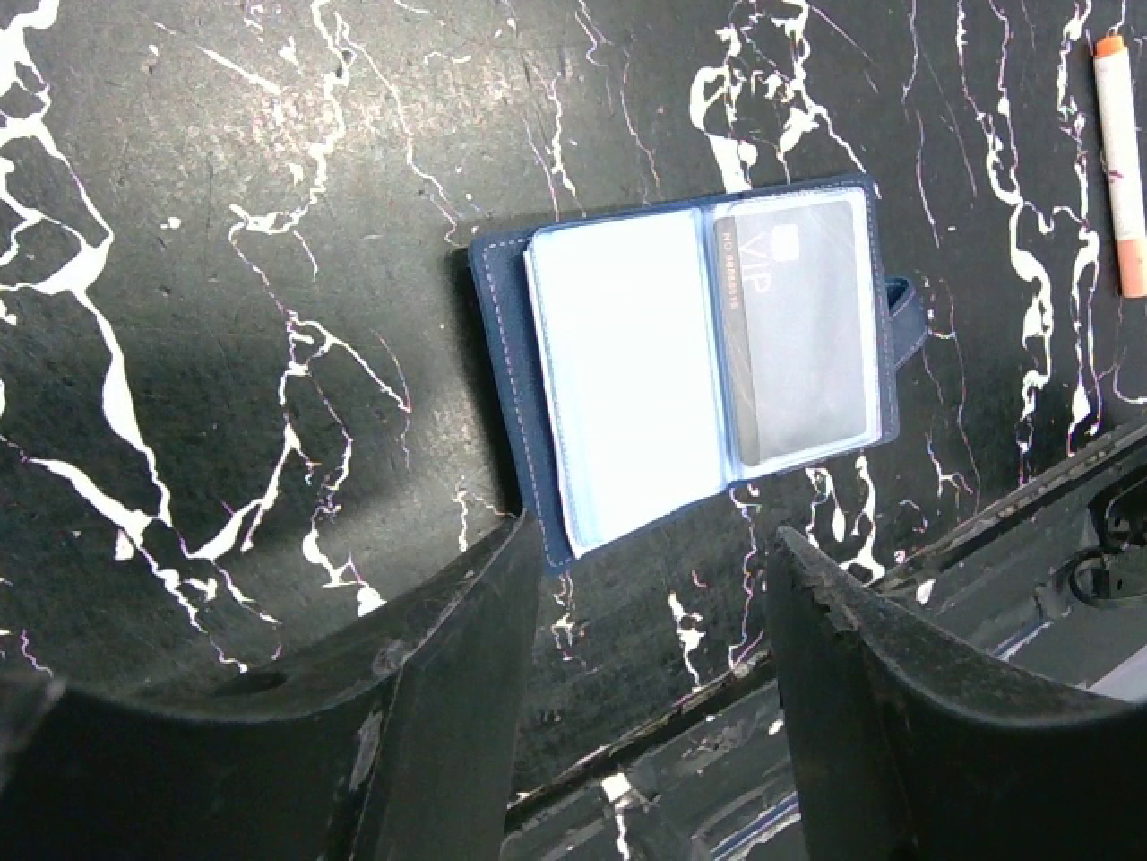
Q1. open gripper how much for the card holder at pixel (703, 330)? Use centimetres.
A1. 9.7 cm.

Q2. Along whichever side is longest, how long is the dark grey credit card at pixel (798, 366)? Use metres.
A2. 0.085 m.

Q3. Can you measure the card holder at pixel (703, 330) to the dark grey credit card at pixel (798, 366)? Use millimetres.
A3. 41 mm.

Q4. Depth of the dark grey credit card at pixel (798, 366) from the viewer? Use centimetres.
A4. 27.5 cm.

